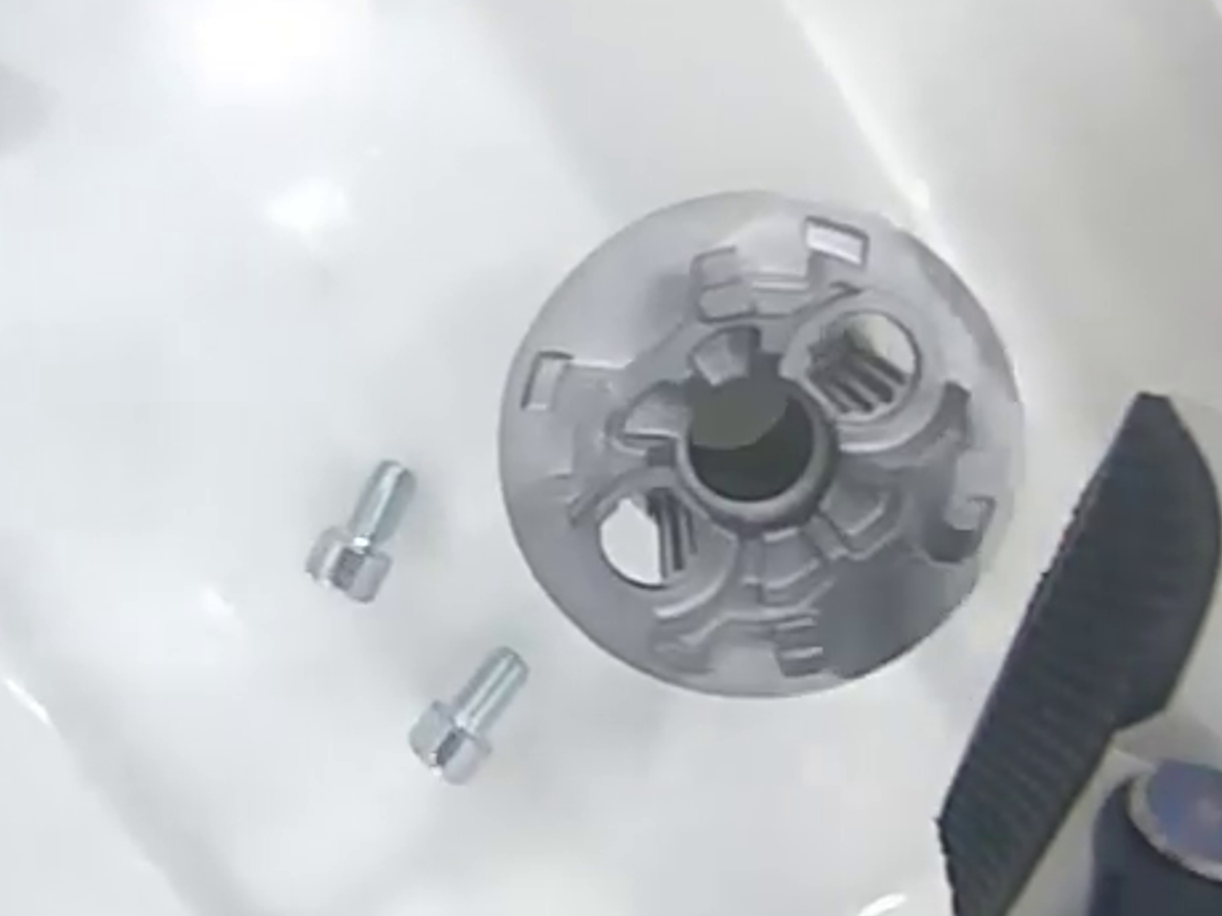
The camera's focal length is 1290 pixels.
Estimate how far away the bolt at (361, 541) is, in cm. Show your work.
Actual size ~ 2.3 cm
Opposite edges: (336, 587), (403, 466)
Size in pixels = sqrt((403 - 336)**2 + (587 - 466)**2) = 138 px
Distance = focal length * actual size / size in pixels = 1290 * 2.3 / 138 = 21.5 cm
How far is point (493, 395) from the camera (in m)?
0.208
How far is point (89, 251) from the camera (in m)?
0.212
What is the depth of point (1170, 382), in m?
0.192
